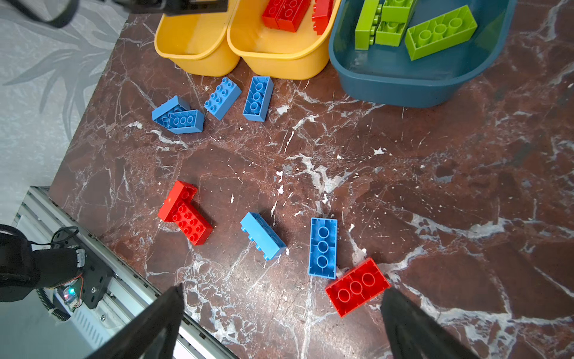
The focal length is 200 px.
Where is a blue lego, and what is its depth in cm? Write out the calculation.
Location: (270, 243)
Endpoints: (245, 216), (278, 256)
Span in the image = sqrt((278 - 245)**2 + (256 - 216)**2) = 52 px
Actual span ~ 6.6 cm
Distance = focal length * actual span / span in the image = 200 * 6.6 / 52 = 25.4 cm
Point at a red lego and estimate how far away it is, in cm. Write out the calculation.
Location: (363, 283)
Endpoints: (332, 303), (381, 271)
Span in the image = sqrt((381 - 332)**2 + (303 - 271)**2) = 59 px
Actual span ~ 6.4 cm
Distance = focal length * actual span / span in the image = 200 * 6.4 / 59 = 21.7 cm
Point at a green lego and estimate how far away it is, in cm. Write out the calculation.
Location: (447, 30)
Endpoints: (434, 18), (446, 48)
Span in the image = sqrt((446 - 434)**2 + (48 - 18)**2) = 32 px
Actual span ~ 3.8 cm
Distance = focal length * actual span / span in the image = 200 * 3.8 / 32 = 23.8 cm
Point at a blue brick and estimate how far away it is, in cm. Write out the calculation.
Location: (323, 227)
Endpoints: (310, 247), (336, 249)
Span in the image = sqrt((336 - 310)**2 + (249 - 247)**2) = 26 px
Actual span ~ 3.3 cm
Distance = focal length * actual span / span in the image = 200 * 3.3 / 26 = 25.4 cm
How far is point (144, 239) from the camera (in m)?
0.374
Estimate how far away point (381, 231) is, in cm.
24.7
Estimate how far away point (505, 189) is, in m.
0.215
